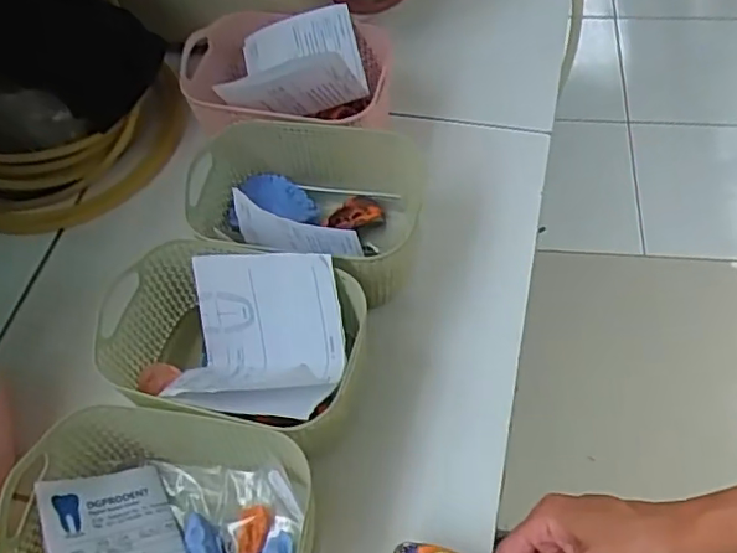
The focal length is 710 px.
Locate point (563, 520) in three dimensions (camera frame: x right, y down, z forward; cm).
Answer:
(11.5, 14.4, 42.0)

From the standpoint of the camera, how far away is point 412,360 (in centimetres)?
54.4

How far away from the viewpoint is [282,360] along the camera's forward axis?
50.6 centimetres

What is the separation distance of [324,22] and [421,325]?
0.267 meters

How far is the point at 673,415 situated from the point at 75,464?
1.430m

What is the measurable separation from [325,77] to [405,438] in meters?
0.282

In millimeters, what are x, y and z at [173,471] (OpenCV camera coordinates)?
(-131, 131, 478)

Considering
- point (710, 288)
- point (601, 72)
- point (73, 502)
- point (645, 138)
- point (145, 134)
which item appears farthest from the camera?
point (601, 72)

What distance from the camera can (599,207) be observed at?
1.970 meters

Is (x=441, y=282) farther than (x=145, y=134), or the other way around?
(x=145, y=134)

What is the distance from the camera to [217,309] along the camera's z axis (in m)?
0.504

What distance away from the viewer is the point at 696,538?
378 mm

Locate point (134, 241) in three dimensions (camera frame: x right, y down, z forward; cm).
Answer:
(-21.2, -3.2, 64.6)

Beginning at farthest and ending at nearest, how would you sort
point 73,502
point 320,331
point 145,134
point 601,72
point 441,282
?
point 601,72
point 145,134
point 441,282
point 320,331
point 73,502

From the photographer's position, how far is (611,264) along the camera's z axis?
151.3 cm

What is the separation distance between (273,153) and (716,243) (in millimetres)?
1872

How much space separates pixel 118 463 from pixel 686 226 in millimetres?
1886

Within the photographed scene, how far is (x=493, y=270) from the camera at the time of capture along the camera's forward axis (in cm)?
56.9

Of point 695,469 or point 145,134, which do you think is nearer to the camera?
point 145,134

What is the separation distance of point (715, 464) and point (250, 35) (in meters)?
1.415

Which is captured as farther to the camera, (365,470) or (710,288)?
(710,288)

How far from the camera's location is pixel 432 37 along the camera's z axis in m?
0.708

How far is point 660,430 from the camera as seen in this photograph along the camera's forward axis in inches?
61.90
